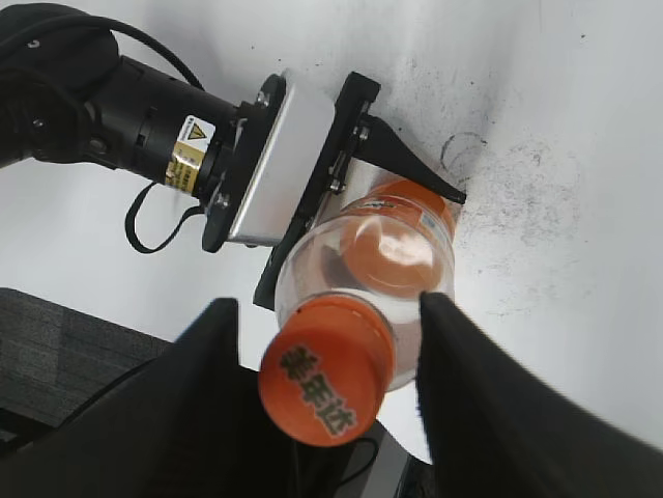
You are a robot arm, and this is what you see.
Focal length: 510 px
Give the 3D distance separating the spot at pixel [422, 77] and the spot at pixel [108, 122]. (Unit: centimeters) A rough figure will do.
~19 cm.
Give the 3D distance separating the cap @ [326, 379] and the spot at pixel [544, 342]. (Unit: centimeters) A rough figure will do.
~27 cm.
Give the 3D distance separating the spot at pixel [116, 233] and the spot at pixel [534, 457]. (Unit: centimeters) A rough figure will do.
~38 cm.
